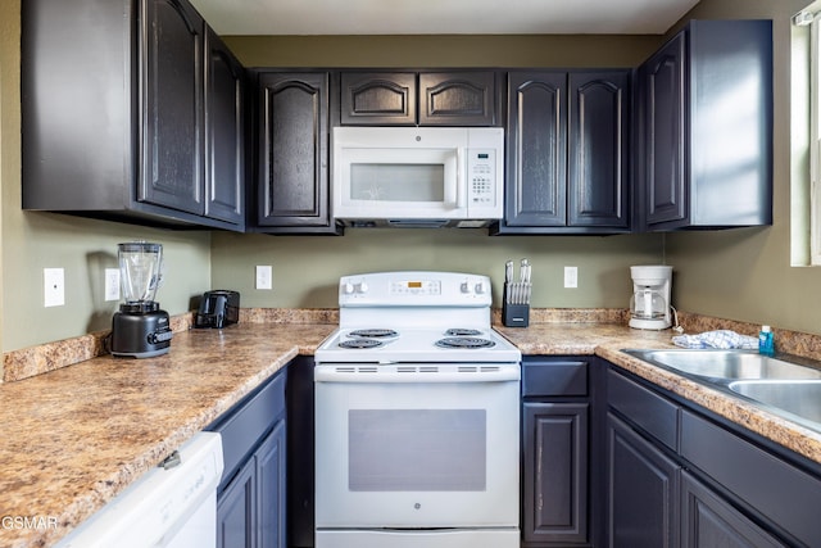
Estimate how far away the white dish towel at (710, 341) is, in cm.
159.2
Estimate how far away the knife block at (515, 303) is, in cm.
218.8
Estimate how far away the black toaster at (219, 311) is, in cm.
211.9
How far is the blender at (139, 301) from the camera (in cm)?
147.1
